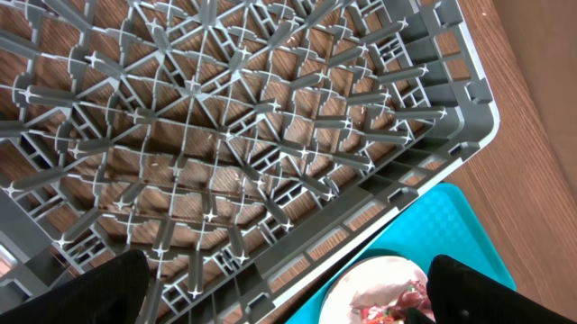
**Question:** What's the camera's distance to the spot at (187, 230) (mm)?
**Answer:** 343 millimetres or so.

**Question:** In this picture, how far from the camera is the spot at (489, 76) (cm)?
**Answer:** I'd estimate 45.4 centimetres.

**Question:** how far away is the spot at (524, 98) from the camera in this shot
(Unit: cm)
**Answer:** The camera is 48.0 centimetres from the spot at (524, 98).

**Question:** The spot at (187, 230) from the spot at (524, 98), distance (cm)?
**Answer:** I'd say 55.9 centimetres.

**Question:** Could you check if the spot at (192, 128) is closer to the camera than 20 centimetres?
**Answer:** no

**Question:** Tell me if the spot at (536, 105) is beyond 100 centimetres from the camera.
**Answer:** no

